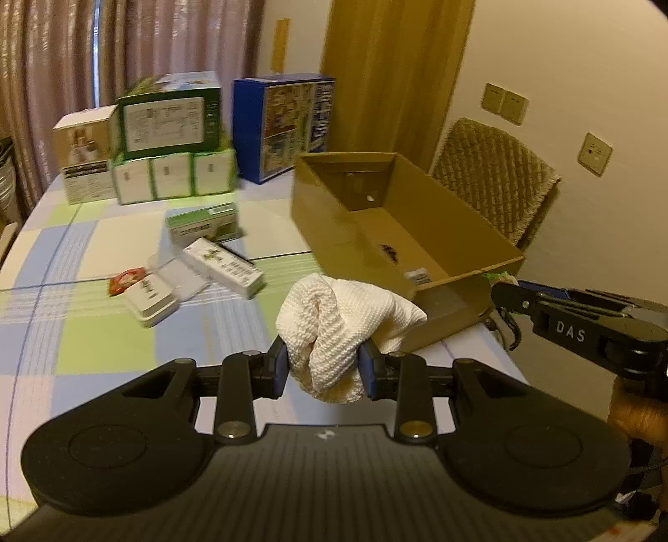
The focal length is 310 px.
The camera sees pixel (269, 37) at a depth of 1089 millimeters.
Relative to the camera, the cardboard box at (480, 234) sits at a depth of 444 millimeters.
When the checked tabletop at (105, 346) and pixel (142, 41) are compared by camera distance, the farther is pixel (142, 41).
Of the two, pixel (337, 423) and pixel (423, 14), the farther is pixel (423, 14).
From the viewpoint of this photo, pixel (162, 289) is 375 millimeters away.
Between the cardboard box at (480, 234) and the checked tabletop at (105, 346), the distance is 561 millimeters.
